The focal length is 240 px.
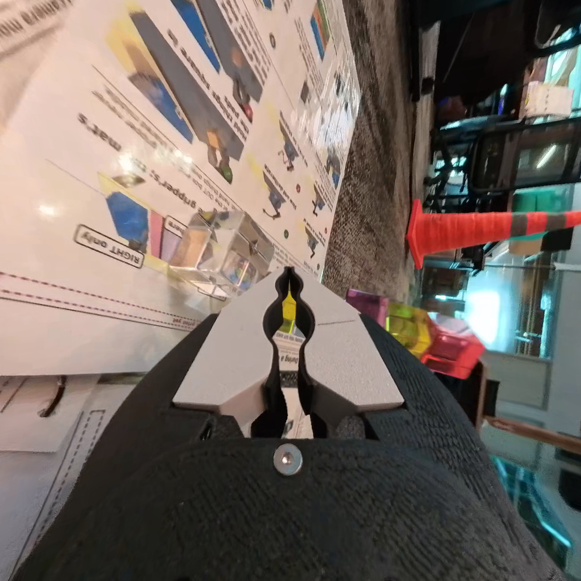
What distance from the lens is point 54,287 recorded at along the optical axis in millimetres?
94

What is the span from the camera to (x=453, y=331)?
182 millimetres

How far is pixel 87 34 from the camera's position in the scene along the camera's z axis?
96mm

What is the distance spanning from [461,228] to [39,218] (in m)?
1.503

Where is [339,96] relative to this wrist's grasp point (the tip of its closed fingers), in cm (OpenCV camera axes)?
(6.4, -23.9, 16.5)

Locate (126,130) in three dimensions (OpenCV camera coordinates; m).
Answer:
(-0.075, -0.073, 0.111)

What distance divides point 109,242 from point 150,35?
10.0 cm

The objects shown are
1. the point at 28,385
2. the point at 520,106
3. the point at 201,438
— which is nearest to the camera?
the point at 201,438

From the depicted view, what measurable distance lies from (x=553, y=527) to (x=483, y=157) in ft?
20.235

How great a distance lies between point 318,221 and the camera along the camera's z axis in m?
0.302

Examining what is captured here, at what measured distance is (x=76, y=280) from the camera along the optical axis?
0.326ft

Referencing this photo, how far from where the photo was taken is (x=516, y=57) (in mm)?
1112

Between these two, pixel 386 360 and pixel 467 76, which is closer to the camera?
pixel 386 360

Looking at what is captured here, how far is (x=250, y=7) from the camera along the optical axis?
0.551ft

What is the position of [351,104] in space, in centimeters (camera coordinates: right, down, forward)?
(8.9, -27.2, 35.7)

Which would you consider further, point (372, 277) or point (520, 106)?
point (520, 106)

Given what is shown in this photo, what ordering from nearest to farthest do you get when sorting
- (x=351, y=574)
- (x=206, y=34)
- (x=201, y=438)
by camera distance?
(x=351, y=574) < (x=201, y=438) < (x=206, y=34)

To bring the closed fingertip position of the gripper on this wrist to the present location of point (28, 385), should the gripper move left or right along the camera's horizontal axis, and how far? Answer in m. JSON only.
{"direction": "left", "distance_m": 0.098}

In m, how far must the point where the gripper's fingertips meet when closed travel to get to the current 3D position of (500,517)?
0.128

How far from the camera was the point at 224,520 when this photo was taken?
0.138ft

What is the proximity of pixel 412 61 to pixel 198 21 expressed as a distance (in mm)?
933

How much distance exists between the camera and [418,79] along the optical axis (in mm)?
781

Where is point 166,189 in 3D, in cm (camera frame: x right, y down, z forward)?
(-6.6, -5.4, 13.1)

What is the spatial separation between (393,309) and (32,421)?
0.217 meters

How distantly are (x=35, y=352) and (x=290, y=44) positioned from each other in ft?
0.932

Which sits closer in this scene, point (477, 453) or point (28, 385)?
point (477, 453)

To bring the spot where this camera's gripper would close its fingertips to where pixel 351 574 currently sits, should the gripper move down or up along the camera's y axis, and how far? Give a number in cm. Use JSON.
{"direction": "down", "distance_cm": 5.7}
